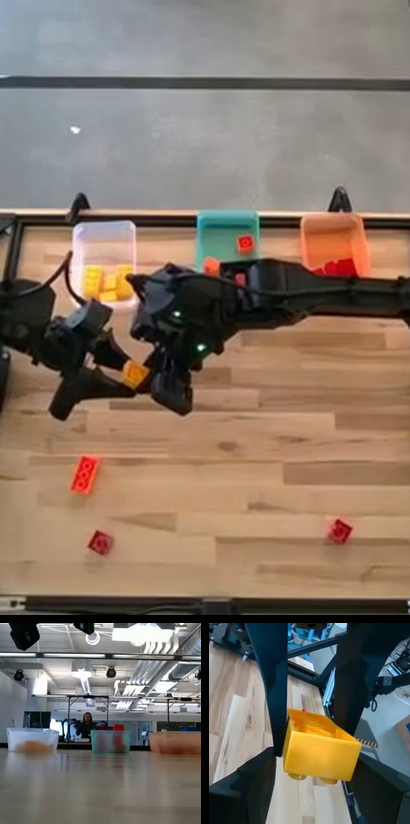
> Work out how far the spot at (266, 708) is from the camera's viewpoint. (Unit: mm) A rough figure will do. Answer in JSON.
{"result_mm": 512}
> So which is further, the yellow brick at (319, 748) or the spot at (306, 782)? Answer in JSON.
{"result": "spot at (306, 782)"}
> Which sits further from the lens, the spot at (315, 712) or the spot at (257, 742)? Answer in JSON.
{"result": "spot at (315, 712)"}
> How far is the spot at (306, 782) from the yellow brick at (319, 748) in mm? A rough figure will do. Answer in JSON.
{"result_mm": 369}
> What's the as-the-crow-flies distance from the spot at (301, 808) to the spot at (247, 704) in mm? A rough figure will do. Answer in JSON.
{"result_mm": 293}
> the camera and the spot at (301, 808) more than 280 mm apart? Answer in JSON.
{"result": true}
